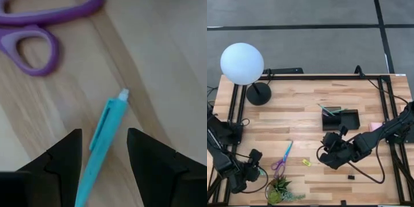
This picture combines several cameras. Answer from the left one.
the teal pen located at x=102, y=135 along-axis offset from fingertips ... 1.5 centimetres
the teal pen located at x=102, y=135 left-right offset from the gripper axis ... 0.1 centimetres left
